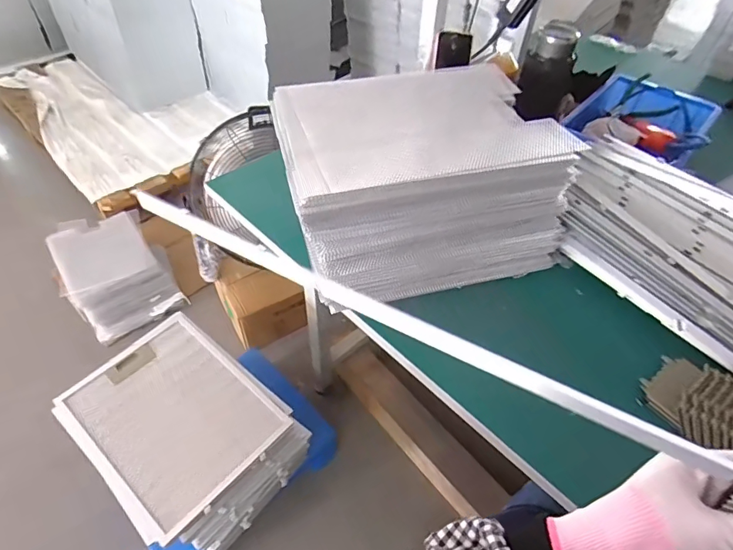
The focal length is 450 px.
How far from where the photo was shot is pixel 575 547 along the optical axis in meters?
0.30

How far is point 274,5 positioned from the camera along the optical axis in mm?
1556

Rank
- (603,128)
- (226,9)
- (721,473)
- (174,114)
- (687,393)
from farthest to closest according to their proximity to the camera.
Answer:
(174,114) → (226,9) → (603,128) → (687,393) → (721,473)

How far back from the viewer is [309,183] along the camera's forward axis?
1.636 feet

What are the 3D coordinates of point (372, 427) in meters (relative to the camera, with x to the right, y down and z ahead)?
(0.017, 0.420, 1.239)

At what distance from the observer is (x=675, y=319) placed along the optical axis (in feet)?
1.89

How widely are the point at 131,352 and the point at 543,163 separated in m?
0.79

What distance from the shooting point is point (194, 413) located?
0.80 m

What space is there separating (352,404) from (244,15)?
1411 millimetres

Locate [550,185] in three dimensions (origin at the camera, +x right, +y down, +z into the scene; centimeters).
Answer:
(23.4, -11.3, 57.1)

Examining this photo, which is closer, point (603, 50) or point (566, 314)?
point (566, 314)

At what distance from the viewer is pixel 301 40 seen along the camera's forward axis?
167.4 cm

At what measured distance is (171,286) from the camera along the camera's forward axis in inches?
58.03

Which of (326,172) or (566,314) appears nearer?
(326,172)

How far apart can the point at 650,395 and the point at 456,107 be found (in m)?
0.45

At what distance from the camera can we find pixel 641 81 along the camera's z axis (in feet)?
2.80

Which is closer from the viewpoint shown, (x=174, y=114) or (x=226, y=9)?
(x=226, y=9)

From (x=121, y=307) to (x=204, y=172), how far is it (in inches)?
22.98

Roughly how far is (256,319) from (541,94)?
972 mm

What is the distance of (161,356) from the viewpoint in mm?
863

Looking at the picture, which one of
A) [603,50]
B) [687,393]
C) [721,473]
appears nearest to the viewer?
[721,473]

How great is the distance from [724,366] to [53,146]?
7.054 ft

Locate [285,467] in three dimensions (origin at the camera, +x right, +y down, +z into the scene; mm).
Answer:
(-167, 395, 924)
